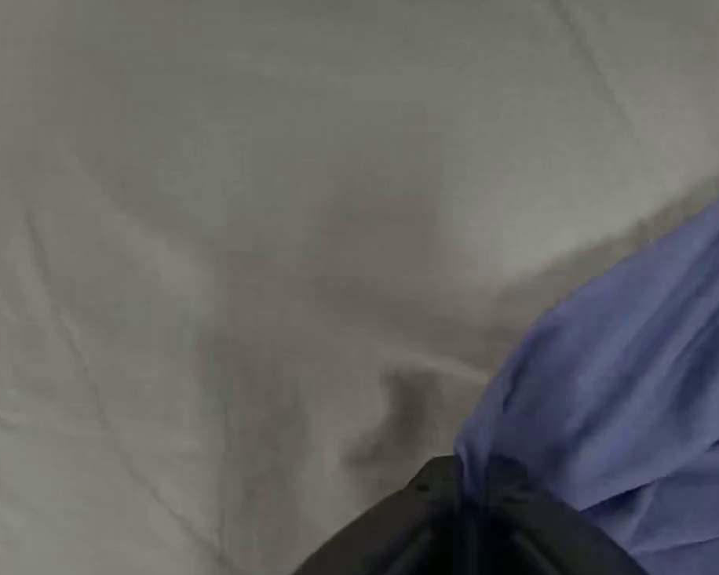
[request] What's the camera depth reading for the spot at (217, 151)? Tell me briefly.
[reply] Around 19 centimetres.
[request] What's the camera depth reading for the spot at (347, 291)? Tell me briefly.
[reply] Around 16 centimetres.
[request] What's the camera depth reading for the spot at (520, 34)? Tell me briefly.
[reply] Around 21 centimetres.
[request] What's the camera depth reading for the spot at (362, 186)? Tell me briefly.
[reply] Around 18 centimetres.
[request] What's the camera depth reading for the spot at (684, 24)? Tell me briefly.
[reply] Around 23 centimetres.
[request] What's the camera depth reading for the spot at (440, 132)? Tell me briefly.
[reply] Around 19 centimetres.
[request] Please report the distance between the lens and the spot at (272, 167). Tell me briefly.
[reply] 19 centimetres or so.
